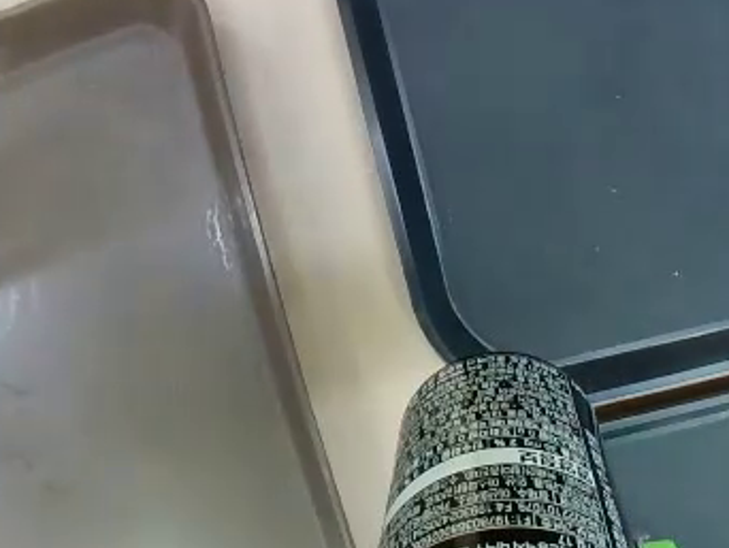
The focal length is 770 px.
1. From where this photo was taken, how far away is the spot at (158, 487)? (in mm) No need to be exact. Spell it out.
three hundred thirty-seven millimetres
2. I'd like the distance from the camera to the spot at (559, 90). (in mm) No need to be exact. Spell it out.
two hundred eighty-eight millimetres
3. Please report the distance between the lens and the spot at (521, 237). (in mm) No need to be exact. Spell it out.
three hundred one millimetres
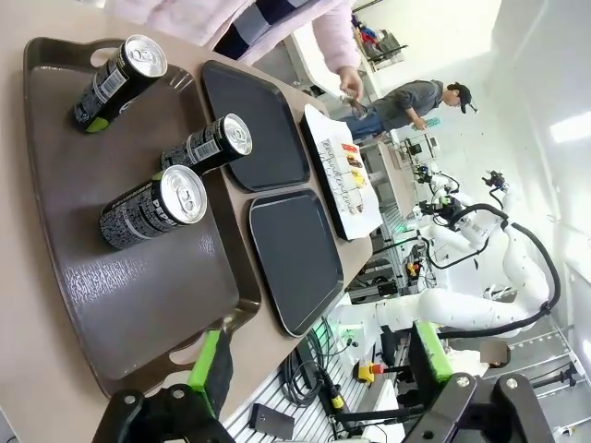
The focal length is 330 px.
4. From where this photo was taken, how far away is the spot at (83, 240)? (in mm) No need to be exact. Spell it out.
two hundred eighty-one millimetres
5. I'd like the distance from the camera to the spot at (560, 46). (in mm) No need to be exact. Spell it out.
two thousand two hundred twenty-seven millimetres
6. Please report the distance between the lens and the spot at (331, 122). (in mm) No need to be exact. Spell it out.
nine hundred thirty-one millimetres
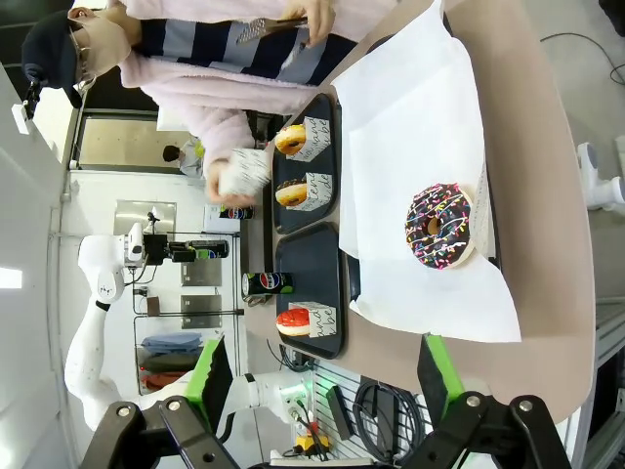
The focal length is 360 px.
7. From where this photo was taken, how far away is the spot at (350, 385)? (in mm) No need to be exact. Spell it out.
seven hundred ninety-three millimetres
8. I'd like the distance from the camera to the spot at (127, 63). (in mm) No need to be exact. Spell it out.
six hundred forty millimetres
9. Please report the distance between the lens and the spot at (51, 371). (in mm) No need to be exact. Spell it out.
two thousand eight hundred seventy-eight millimetres
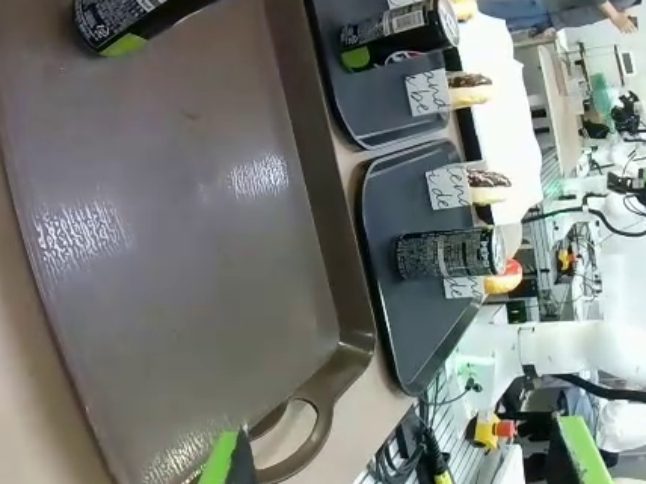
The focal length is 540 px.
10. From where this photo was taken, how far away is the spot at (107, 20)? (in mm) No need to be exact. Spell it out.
two hundred fifty-four millimetres
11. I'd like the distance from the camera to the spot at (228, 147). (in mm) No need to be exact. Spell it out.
three hundred seventy-five millimetres
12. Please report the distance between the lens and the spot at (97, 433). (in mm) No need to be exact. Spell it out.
two hundred fifty-seven millimetres
